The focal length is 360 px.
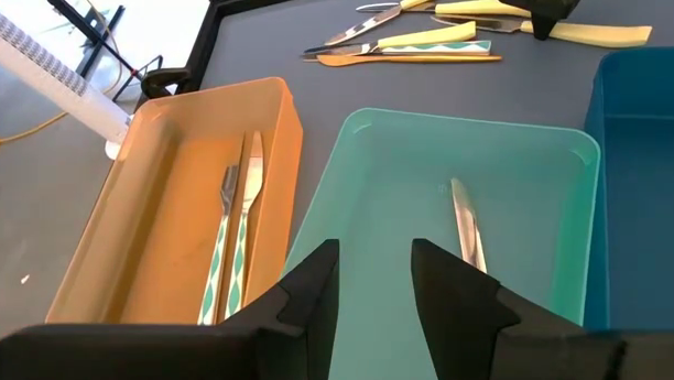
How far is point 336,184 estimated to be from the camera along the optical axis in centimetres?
30.9

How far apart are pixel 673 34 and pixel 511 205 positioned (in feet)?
0.755

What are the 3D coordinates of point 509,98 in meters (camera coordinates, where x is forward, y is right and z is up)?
(0.343, 0.167, 0.089)

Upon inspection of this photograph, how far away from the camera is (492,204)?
297 millimetres

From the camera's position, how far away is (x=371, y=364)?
267mm

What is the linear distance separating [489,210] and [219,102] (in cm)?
29.8

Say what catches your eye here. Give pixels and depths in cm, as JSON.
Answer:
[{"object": "orange tray", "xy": [151, 209], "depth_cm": 40.3}, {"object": "teal tray", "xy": [370, 187], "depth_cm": 34.0}]

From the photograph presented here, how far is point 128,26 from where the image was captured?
8.703ft

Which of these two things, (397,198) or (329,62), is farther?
(329,62)

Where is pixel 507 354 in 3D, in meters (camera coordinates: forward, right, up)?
(0.056, 0.027, -0.026)

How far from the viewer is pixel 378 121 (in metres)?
0.312

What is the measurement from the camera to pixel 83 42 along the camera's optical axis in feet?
8.938

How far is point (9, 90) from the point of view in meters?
2.791

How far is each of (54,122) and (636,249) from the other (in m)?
2.930

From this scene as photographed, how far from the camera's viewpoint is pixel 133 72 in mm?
2294

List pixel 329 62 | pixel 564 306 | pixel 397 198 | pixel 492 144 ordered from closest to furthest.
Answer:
pixel 564 306
pixel 492 144
pixel 397 198
pixel 329 62

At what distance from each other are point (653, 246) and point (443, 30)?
289 mm

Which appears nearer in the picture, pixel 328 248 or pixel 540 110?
pixel 328 248
